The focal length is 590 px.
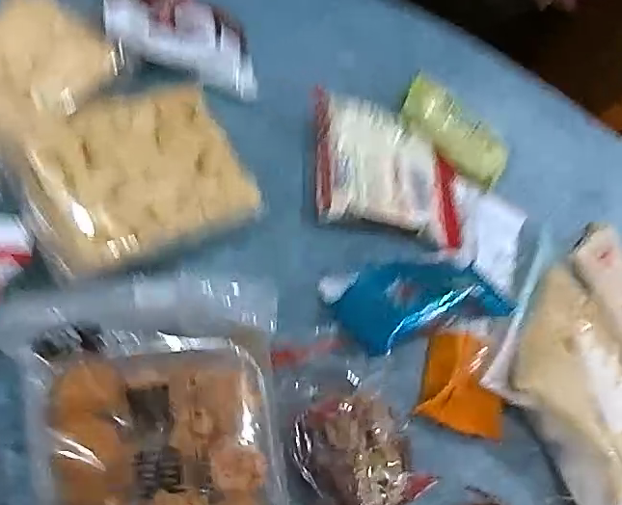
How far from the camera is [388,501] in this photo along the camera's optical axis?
21.2 centimetres

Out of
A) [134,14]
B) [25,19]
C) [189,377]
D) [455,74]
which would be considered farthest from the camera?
[455,74]

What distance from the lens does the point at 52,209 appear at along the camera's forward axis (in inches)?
7.54

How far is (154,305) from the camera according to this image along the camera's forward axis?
0.20 metres

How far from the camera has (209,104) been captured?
0.27 m

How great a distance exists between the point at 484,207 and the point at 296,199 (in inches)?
4.08

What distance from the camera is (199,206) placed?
218mm

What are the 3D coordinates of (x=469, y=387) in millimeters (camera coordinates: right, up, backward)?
(73, -58, -257)

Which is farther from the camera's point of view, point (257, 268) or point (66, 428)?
point (257, 268)

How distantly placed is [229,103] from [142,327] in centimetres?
12.5

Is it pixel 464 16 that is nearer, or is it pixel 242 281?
pixel 242 281

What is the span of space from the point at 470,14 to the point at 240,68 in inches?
33.94

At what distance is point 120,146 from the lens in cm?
21.1

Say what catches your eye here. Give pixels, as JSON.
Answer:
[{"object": "clear cookie tray pack", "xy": [162, 461]}]

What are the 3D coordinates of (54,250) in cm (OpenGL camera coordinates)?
(-8.6, 0.3, -18.9)

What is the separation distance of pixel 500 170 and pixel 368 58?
93 mm

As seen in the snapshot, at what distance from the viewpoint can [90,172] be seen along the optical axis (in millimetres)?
203

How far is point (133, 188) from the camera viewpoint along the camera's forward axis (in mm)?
207
